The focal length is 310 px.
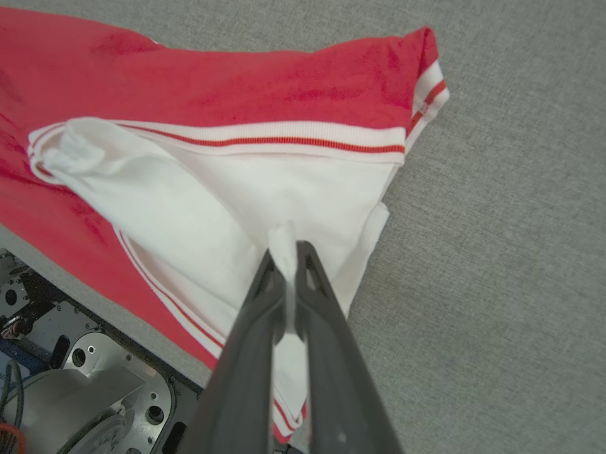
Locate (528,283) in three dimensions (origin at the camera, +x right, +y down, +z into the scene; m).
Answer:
(0.106, 0.027, 0.152)

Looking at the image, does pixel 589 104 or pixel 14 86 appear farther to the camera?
pixel 14 86

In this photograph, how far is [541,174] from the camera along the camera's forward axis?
5.97 inches

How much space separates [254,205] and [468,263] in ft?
0.351

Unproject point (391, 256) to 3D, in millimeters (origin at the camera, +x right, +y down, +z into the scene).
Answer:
(44, 15, 159)

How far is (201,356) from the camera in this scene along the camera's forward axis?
182 mm

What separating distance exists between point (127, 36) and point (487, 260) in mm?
229

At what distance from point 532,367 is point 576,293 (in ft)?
0.132

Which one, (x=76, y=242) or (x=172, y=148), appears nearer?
(x=172, y=148)

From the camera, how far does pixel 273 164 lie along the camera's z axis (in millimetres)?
155

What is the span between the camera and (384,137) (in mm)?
150

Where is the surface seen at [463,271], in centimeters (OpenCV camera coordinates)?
(7.7, 2.1, 15.5)

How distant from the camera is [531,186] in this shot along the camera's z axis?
15.2 centimetres

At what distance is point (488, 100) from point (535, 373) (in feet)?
0.434

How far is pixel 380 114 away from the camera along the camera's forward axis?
151 millimetres

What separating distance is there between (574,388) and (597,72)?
0.491ft

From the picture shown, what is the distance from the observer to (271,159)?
6.09 inches

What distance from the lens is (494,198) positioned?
154 mm

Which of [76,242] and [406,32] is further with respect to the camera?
[76,242]

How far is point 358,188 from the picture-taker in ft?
0.497

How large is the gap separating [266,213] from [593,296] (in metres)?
0.158
